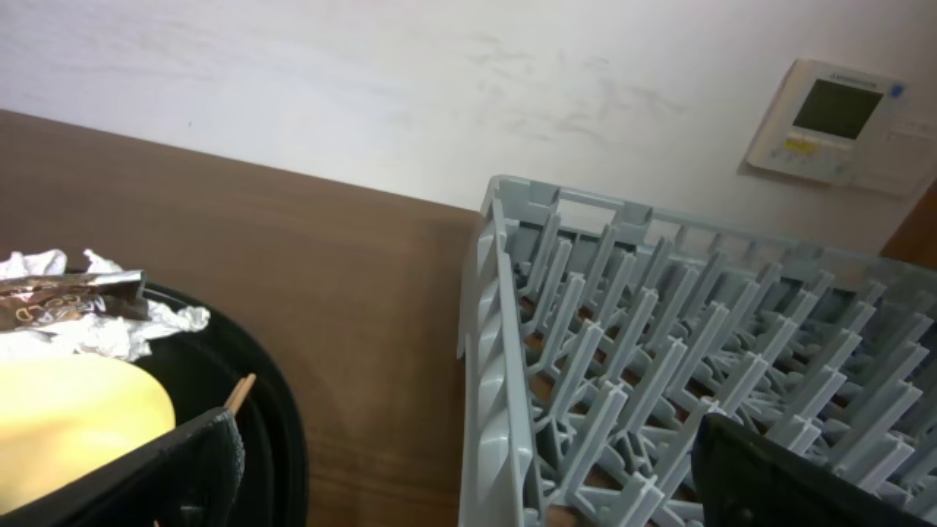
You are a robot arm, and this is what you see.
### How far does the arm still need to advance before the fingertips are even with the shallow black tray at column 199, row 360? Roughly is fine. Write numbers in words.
Eighteen centimetres.

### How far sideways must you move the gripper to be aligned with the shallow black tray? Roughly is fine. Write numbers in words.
Left by seventeen centimetres.

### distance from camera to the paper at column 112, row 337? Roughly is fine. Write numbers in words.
Twenty-nine centimetres.

